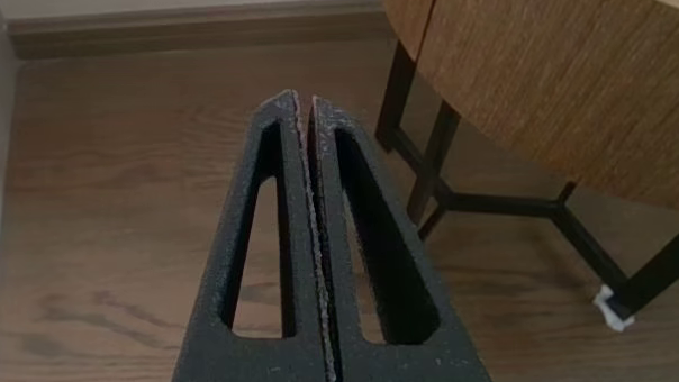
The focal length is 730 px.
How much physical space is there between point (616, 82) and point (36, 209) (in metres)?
0.69

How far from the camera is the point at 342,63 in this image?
1028mm

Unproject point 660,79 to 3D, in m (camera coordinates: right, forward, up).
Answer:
(0.158, 0.387, 0.056)

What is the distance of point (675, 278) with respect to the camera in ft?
2.54

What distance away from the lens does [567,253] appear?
0.92 meters

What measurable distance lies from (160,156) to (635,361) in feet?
1.95

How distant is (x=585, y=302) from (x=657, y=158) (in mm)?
488

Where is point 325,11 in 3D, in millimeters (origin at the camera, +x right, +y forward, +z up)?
(-21, 999, 244)

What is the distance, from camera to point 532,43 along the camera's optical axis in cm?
41.5

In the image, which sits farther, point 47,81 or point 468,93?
point 47,81

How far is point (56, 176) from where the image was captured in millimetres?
883

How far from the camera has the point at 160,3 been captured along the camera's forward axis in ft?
3.10

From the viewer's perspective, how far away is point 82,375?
774 millimetres

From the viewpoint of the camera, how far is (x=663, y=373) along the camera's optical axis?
86.2 cm

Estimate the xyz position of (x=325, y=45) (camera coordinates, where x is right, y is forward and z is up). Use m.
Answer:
(-0.022, 1.038, 0.205)

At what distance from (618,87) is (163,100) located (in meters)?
0.68

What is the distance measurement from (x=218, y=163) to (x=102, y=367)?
0.29m

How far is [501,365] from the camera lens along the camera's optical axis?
847 mm

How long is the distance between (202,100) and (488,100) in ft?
1.87

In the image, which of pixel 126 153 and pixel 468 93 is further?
pixel 126 153
